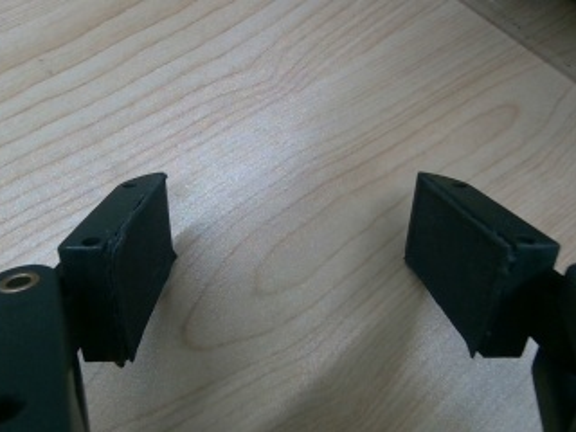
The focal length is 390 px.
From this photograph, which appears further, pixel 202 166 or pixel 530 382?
pixel 202 166

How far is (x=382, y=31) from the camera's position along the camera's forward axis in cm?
14.3

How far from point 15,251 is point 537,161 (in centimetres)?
15.4

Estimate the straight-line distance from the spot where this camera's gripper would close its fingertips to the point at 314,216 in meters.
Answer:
0.01

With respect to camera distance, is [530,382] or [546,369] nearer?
[546,369]

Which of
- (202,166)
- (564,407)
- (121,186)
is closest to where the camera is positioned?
(564,407)

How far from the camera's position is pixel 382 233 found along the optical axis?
0.11 metres

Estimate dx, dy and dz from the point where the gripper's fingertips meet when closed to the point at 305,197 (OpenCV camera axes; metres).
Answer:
(0.006, -0.001, 0.005)

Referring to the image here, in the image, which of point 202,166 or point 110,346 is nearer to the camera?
point 110,346

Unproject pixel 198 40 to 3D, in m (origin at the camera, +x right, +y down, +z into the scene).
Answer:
(-0.032, -0.063, 0.137)

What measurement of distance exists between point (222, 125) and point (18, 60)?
77 millimetres

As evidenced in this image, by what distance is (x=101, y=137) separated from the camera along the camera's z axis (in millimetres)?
118

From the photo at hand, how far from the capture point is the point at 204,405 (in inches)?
3.49

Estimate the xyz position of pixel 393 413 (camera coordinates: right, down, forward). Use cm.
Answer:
(2.4, 4.5, 9.1)

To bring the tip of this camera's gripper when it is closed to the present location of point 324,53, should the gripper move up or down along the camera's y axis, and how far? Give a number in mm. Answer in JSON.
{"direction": "up", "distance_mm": 53}

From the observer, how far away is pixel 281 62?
13.5cm

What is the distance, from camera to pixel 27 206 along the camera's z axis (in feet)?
0.35

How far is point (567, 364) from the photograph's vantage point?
6.4 centimetres

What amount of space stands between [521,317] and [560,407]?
1.5 cm

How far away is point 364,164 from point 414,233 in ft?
0.09

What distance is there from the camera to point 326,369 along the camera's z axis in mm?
94

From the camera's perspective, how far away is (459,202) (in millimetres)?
80

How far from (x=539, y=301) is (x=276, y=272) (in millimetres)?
57

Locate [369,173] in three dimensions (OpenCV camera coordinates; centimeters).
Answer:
(2.4, -1.3, 11.8)

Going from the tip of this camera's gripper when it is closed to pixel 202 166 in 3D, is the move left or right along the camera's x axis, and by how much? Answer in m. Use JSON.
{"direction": "left", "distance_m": 0.025}

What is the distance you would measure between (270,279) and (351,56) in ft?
0.28

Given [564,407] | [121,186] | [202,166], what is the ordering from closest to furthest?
[564,407] → [121,186] → [202,166]
